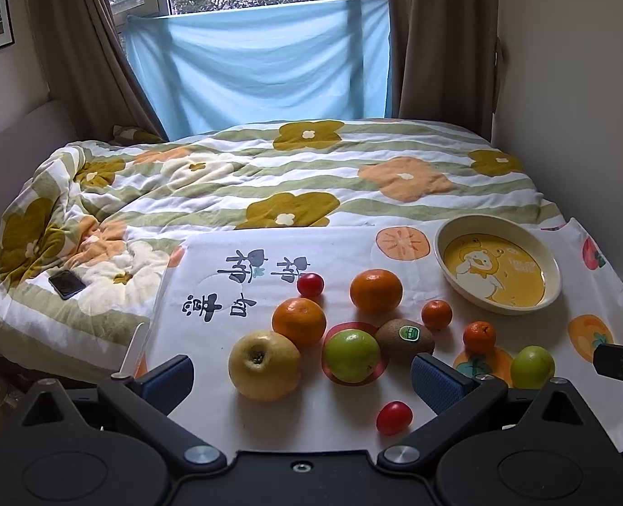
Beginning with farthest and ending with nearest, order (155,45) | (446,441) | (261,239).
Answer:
(155,45)
(261,239)
(446,441)

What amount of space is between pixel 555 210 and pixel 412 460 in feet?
3.388

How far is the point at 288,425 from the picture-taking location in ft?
0.972

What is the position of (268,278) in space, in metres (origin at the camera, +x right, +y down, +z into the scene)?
(-0.058, 0.034, 0.454)

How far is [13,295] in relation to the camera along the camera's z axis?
2.203 ft

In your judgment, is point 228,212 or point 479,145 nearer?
point 228,212

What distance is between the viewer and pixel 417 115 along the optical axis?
58.83 inches

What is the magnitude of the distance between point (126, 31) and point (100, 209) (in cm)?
103.5

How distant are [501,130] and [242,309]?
1.502 m

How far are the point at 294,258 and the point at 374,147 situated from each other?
32.40 inches

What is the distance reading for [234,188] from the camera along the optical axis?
3.397ft

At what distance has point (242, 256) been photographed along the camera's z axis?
493mm

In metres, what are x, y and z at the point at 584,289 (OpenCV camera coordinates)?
(0.424, 0.046, 0.396)

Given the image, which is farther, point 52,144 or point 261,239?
point 52,144

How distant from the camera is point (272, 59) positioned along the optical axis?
1.452m

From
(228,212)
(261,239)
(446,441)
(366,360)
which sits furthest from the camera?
(228,212)

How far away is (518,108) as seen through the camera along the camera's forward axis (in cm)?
117.1

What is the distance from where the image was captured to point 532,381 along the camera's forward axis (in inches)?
10.65

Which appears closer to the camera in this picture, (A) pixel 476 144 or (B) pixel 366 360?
(B) pixel 366 360

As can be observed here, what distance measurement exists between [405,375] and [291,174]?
83.9 cm

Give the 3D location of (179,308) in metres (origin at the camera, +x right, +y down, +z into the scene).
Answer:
(-0.173, 0.071, 0.418)

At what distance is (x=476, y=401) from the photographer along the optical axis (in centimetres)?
7.9

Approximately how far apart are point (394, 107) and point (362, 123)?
1.226 ft
